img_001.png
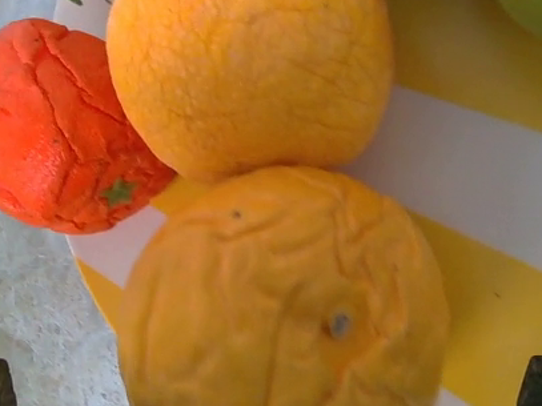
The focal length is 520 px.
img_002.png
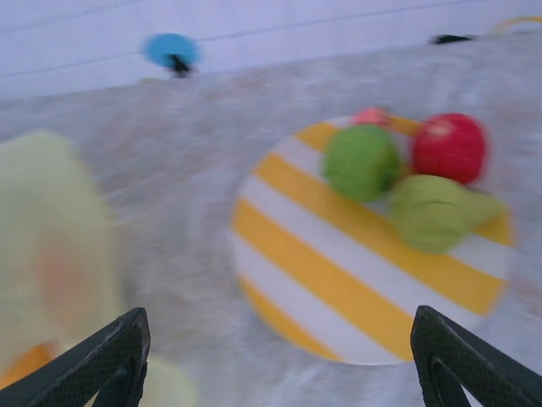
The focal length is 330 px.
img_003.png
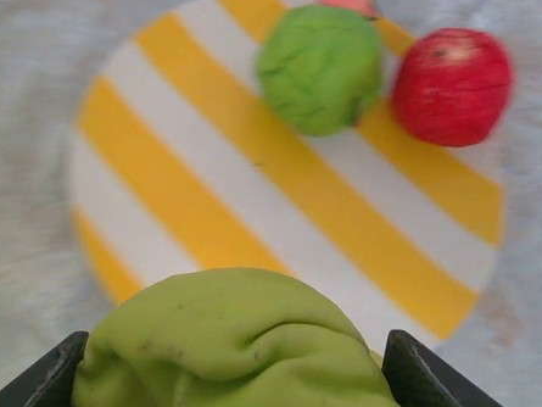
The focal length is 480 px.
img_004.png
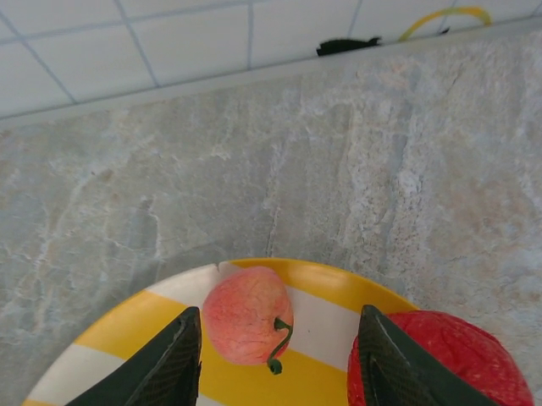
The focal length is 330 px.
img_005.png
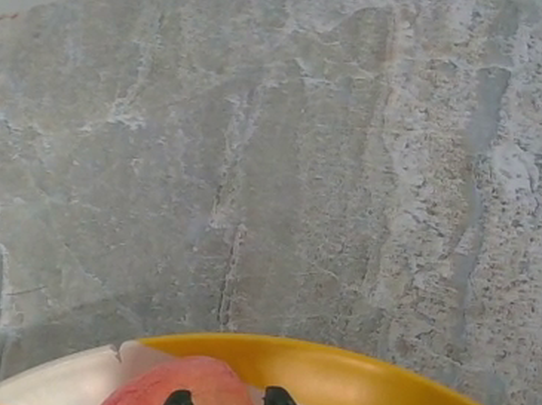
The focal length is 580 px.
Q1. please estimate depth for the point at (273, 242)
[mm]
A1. 166 mm

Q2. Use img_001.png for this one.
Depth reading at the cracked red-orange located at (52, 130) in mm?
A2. 128 mm

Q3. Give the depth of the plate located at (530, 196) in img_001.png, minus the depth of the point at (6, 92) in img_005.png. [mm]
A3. -58 mm

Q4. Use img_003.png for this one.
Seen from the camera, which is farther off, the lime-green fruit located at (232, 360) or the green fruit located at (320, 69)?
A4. the green fruit

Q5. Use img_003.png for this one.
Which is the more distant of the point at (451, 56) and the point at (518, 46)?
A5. the point at (518, 46)

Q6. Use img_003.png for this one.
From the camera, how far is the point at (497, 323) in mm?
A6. 280 mm

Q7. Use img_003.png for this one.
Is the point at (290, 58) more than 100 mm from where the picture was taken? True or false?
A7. true

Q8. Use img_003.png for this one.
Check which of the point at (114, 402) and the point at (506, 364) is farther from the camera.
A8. the point at (506, 364)

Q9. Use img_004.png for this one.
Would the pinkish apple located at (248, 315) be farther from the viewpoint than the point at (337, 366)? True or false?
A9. false

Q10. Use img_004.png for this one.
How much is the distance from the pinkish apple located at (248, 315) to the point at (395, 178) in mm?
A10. 121 mm

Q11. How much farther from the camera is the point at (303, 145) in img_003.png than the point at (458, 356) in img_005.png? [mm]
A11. 133 mm

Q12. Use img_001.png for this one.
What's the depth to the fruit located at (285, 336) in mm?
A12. 86 mm

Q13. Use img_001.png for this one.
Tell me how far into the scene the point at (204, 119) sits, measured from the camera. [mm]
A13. 100 mm

